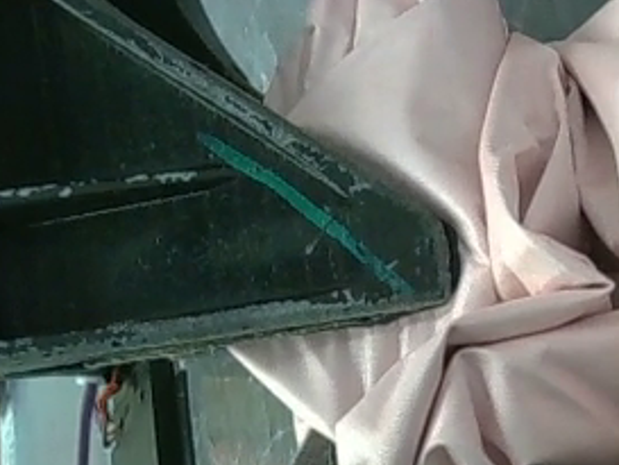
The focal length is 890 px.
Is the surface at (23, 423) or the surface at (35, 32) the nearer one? the surface at (35, 32)
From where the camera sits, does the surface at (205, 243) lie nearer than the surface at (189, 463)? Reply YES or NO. YES
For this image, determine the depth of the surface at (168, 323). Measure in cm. 13.3cm
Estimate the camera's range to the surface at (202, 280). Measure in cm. 13.3cm
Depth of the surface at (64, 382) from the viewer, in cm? 61.7cm
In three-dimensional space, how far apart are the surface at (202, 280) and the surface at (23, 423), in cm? 68.8cm
